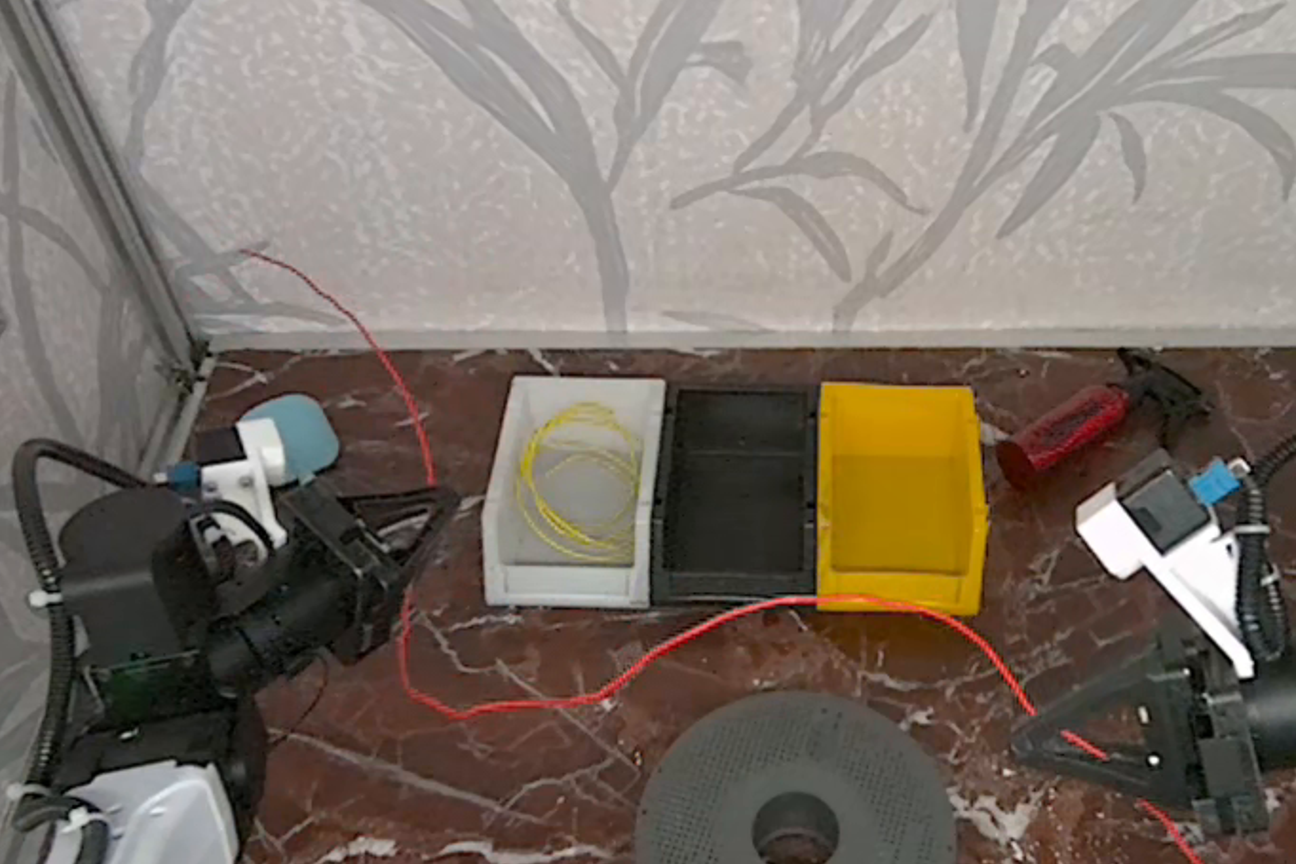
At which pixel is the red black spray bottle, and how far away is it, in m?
(1051, 432), 1.127 m
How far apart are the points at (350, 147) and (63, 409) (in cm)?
30.5
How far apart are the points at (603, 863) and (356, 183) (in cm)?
59.2
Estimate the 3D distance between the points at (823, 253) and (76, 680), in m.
0.729
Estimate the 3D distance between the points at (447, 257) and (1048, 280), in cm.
52.7
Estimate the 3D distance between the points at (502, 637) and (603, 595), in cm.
8.3
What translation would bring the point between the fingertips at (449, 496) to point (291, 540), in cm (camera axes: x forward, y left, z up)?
-7.6, 6.6, -2.2
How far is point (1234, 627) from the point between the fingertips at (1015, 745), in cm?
11.4
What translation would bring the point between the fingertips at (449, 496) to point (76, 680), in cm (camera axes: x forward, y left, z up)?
-17.2, 13.2, -8.2
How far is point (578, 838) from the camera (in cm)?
94.5
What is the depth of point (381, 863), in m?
0.932
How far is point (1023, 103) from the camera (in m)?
1.101
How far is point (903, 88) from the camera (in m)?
1.094
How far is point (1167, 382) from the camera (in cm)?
118.6
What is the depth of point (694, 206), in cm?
117.4
